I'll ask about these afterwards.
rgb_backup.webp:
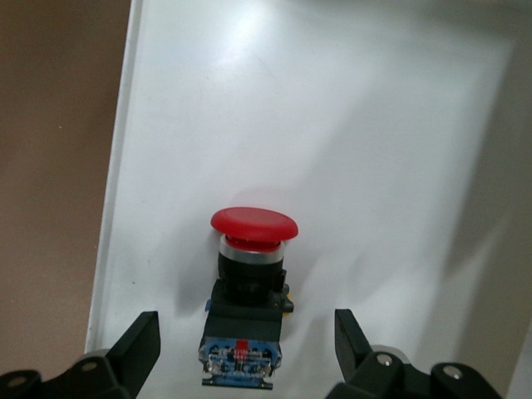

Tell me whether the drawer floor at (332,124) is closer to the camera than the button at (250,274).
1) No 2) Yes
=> 1) No
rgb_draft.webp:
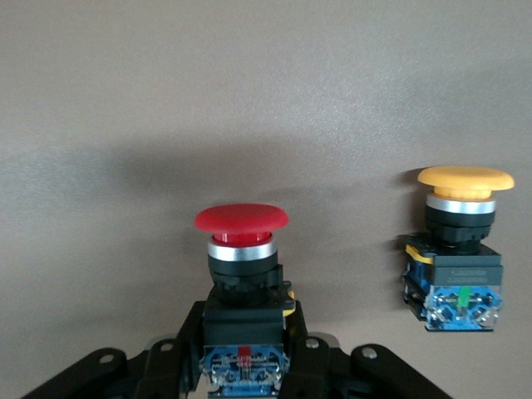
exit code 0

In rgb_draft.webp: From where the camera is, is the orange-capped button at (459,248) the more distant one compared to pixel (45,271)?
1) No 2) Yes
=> 1) No
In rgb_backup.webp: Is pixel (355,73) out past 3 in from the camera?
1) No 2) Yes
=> 2) Yes
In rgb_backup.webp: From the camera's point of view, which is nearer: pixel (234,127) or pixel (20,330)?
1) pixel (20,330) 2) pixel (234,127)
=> 2) pixel (234,127)
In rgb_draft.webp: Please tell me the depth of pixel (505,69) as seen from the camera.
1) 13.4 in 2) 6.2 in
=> 2) 6.2 in
